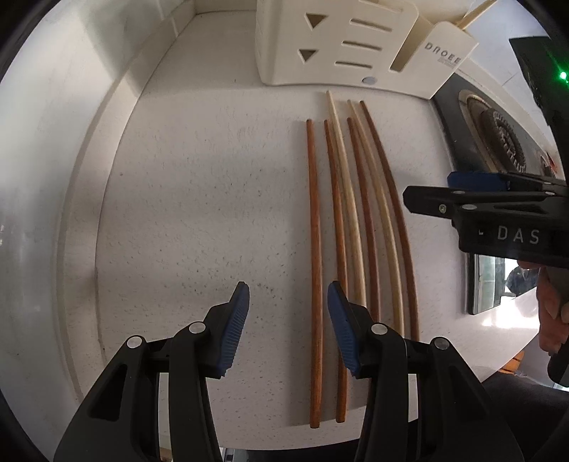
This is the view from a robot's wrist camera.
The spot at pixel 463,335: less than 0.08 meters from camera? nope
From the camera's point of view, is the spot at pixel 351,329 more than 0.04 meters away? yep
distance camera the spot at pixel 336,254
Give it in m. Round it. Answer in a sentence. I'd say 0.15 meters.
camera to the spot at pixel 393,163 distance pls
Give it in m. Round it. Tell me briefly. 0.17 meters.
